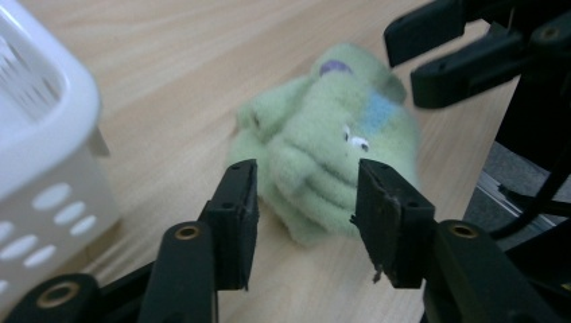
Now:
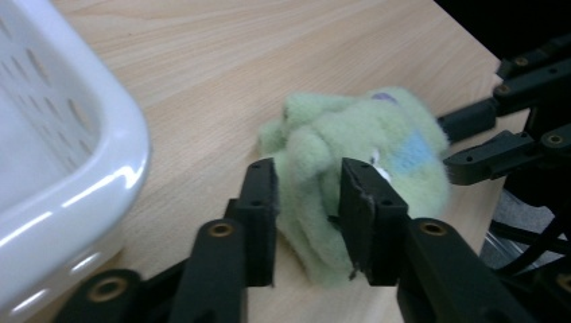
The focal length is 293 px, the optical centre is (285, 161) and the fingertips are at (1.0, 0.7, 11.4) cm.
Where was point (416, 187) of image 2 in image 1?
[391, 139]
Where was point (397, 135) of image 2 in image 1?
[358, 104]
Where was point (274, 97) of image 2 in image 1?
[252, 81]
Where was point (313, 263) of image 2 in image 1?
[294, 220]
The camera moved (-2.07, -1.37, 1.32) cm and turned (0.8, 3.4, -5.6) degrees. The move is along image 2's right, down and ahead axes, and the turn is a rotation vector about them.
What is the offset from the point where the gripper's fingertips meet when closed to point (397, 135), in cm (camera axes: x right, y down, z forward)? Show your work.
Same point in image 1: (358, 104)
Lens distortion: small
Corrected for the turn = (358, 104) rotated by (-0.8, -3.4, 5.6) degrees = (345, 115)
Parallax in x = 345 - 397 = -52 px
Pixels from centre = 345 - 285 = 60 px
Depth = (focal length * move right - pixels from centre * move ahead) / parallax = (293 * (-2.07) - 60 * 1.32) / (-52) = (-606.51 - 79.2) / (-52) = -685.71 / (-52) = 13.2 cm
Right of the camera = (x - centre x) * depth / focal length = (397 - 285) * 13.2 / 293 = 5.0 cm
Down from the camera = (y - centre y) * depth / focal length = (135 - 161) * 13.2 / 293 = -1.2 cm
From the fingertips = (right, down, depth) - fingertips = (5.0, -1.2, 13.2) - (1.0, 0.7, 11.4) = (4.0, -1.9, 1.8) cm
Is that point where the fingertips would close? no
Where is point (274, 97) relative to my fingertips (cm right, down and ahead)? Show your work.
Same point in image 1: (252, 81)
Lens distortion: small
Corrected for the turn = (252, 81) rotated by (-0.8, -3.4, 5.6) degrees = (242, 81)
Parallax in x = 242 - 274 = -32 px
Pixels from centre = 242 - 285 = -43 px
Depth = (focal length * move right - pixels from centre * move ahead) / parallax = (293 * (-2.07) - (-43) * 1.32) / (-32) = (-606.51 - (-56.76)) / (-32) = -549.75 / (-32) = 17.2 cm
Right of the camera = (x - centre x) * depth / focal length = (274 - 285) * 17.2 / 293 = -0.6 cm
Down from the camera = (y - centre y) * depth / focal length = (97 - 161) * 17.2 / 293 = -3.8 cm
From the fingertips = (right, down, depth) - fingertips = (-0.6, -3.8, 17.2) - (1.0, 0.7, 11.4) = (-1.6, -4.5, 5.8) cm
Is that point where the fingertips would close? no
